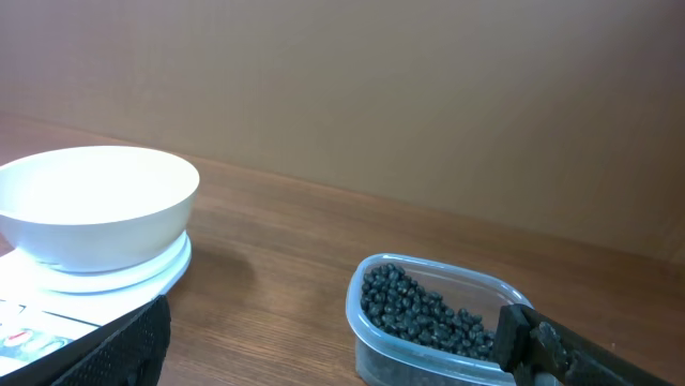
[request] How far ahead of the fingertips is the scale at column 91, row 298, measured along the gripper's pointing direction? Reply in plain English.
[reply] The approach-axis offset between the TCP and the scale at column 91, row 298 is 6.1 in.
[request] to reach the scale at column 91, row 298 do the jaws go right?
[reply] Nope.
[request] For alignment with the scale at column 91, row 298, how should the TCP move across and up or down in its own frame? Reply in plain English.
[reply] The sideways and vertical offset from the gripper's axis to the scale at column 91, row 298 is 8.3 in to the left and 5.2 in down.
